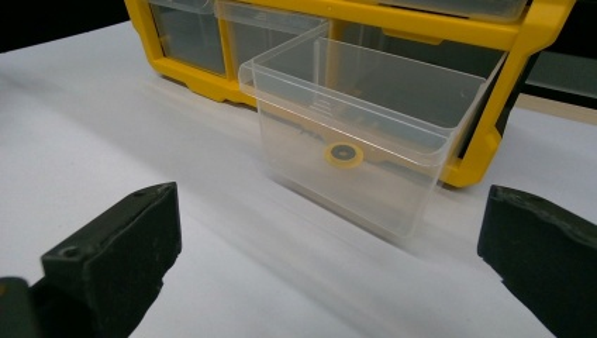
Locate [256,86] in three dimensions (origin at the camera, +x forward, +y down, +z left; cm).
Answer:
(16.9, -4.5, 2.3)

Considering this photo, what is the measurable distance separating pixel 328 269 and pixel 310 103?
0.101m

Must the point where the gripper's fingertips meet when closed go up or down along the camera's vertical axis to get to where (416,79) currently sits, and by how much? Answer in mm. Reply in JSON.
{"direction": "up", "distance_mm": 62}

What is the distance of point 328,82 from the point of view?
0.229m

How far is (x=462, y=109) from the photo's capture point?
0.182m

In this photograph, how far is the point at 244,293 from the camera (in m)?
0.176

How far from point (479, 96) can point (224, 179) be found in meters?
0.184

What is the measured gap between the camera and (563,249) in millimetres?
64

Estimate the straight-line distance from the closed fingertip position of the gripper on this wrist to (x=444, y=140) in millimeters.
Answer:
53

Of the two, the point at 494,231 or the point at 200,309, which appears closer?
the point at 494,231

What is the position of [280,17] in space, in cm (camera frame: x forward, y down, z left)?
(24.6, -12.2, 1.4)

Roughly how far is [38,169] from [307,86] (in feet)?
0.841

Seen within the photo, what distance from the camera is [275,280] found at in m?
0.182

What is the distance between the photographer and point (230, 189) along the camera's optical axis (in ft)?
0.789

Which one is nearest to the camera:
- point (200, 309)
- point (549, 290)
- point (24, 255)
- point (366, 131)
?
point (549, 290)

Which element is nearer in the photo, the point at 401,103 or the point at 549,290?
the point at 549,290

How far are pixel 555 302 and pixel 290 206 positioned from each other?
0.172 metres

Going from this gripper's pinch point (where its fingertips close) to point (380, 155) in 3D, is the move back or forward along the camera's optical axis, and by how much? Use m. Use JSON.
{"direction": "forward", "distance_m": 0.045}

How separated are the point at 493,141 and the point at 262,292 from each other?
178 mm

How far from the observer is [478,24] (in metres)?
0.176

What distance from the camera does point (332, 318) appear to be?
6.48 inches

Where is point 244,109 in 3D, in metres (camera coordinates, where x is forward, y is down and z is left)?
(0.335, -0.065, 0.059)

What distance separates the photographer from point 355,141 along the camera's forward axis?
161mm

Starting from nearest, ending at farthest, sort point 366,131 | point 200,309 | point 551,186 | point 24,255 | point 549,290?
point 549,290 → point 366,131 → point 200,309 → point 24,255 → point 551,186

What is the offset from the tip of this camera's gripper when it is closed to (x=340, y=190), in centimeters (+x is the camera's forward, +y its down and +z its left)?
(7.9, 0.7, -1.7)

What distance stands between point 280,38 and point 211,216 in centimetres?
16.2

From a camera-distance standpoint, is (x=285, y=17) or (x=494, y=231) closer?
(x=494, y=231)
